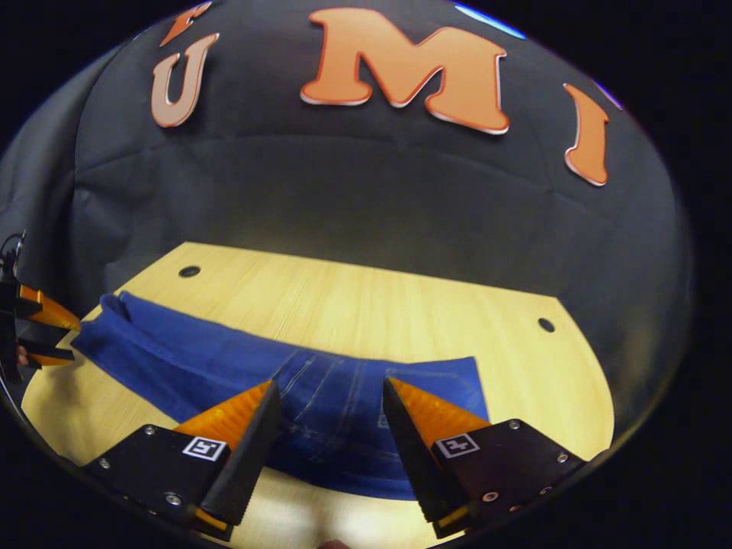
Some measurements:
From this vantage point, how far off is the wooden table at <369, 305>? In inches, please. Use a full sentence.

Looking through the camera, the wooden table at <369, 305> is about 16.7 inches away.

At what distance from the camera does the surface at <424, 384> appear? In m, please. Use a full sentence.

The camera sees the surface at <424, 384> at a depth of 0.271 metres.

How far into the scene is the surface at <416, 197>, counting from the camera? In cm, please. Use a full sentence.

The z-distance from the camera to the surface at <416, 197> is 41.0 centimetres.

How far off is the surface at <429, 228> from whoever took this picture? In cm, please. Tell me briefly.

The surface at <429, 228> sits 45.6 centimetres from the camera.

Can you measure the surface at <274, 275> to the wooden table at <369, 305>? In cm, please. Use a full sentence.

A straight line from the surface at <274, 275> to the wooden table at <369, 305> would be 20.4 centimetres long.

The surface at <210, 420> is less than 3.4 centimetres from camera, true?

no

